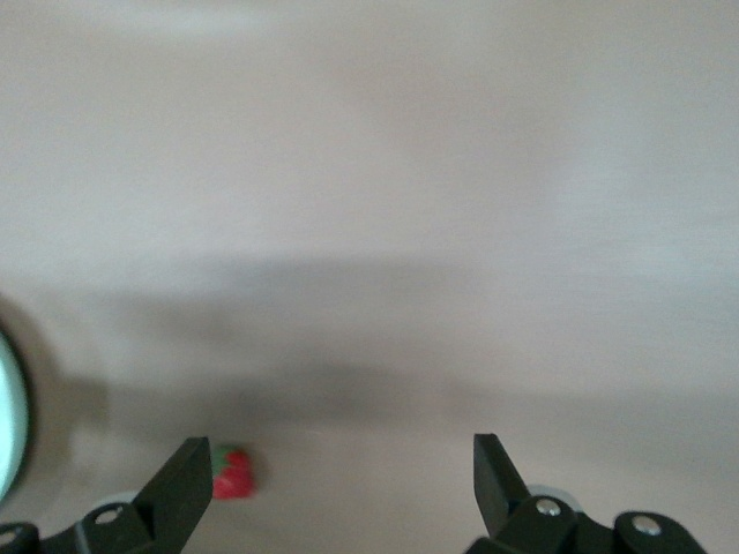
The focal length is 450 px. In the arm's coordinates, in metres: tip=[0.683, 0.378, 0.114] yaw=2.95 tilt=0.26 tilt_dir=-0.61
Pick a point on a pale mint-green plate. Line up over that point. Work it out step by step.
Pale mint-green plate: at (14, 398)
Where the gripper would land: (396, 373)
Gap right in the image ~ -0.273 m
Gap up in the image ~ -0.024 m
Image right, in the arm's axes = (cos(yaw), sin(yaw)) = (cos(2.95), sin(2.95)) = (-0.982, 0.190)
Image up, in the arm's axes = (-sin(yaw), cos(yaw)) = (-0.190, -0.982)
Move = gap right * image right + gap up * image up = -0.273 * (-0.982, 0.190) + (-0.024) * (-0.190, -0.982) = (0.273, -0.028) m
New position = tip + move = (0.683, 0.378) + (0.273, -0.028) = (0.956, 0.350) m
Length of the move = sqrt(0.273**2 + (-0.028)**2) = 0.274 m
Lined up before moving (within 0.02 m)? 0.274 >= 0.02, so no
